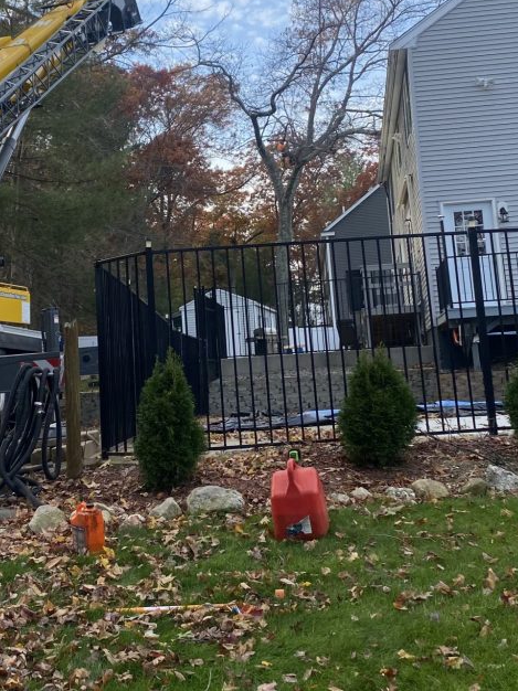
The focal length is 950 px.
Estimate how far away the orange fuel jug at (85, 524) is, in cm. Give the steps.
Edge pixels: (83, 501), (90, 555)
Actual size ≈ 31.5 cm
Apparent size = sqrt((90 - 83)^2 + (555 - 501)^2) = 54 px
Distance from the camera = focal length * actual size / apparent size = 950 * 31.5 / 54 = 554.2 cm
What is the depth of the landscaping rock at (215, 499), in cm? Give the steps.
Edge pixels: (185, 499), (244, 499)
Actual size ≈ 38.5 cm
Apparent size = 244 - 185 = 59 px
Distance from the camera = focal length * actual size / apparent size = 950 * 38.5 / 59 = 619.9 cm
